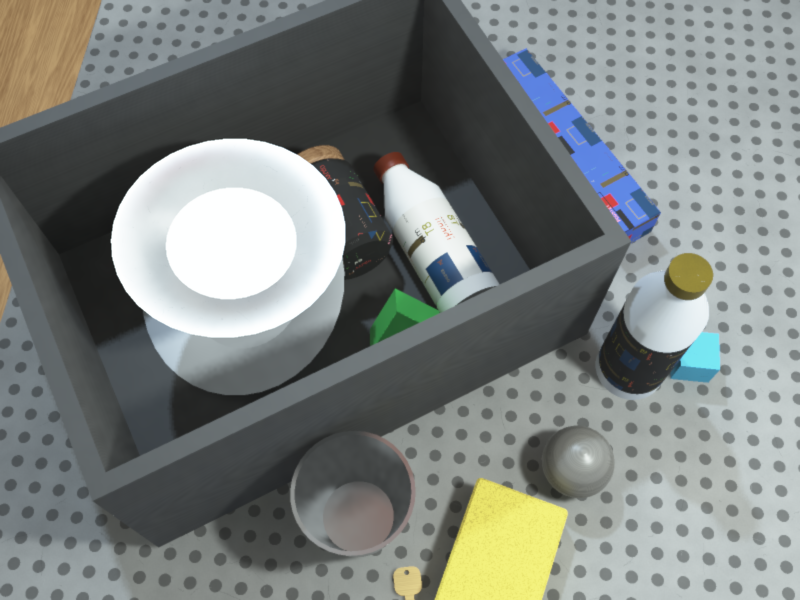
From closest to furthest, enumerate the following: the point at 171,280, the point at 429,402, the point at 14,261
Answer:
the point at 14,261 → the point at 171,280 → the point at 429,402

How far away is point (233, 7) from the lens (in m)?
0.953

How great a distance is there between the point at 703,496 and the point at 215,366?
41.8 centimetres

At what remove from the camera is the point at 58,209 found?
30.50 inches

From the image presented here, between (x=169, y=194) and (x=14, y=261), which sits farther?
(x=169, y=194)

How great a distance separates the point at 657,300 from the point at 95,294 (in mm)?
484

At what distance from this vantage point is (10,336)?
2.616ft

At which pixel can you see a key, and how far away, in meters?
(407, 582), 0.706 meters

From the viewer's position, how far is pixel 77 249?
2.723 feet

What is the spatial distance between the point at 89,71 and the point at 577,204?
535 mm

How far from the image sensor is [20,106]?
204.9 centimetres

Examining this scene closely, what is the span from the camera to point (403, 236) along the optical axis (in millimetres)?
790

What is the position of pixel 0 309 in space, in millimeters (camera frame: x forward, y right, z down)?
(1839, -809, 19)

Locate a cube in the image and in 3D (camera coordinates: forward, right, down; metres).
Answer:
(699, 360), at (0.752, 0.248, 0.050)

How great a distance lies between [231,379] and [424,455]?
0.174m

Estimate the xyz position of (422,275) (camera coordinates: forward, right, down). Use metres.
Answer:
(0.779, 0.019, -0.021)

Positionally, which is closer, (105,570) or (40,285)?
(40,285)

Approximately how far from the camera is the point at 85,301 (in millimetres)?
808

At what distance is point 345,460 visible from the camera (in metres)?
0.701
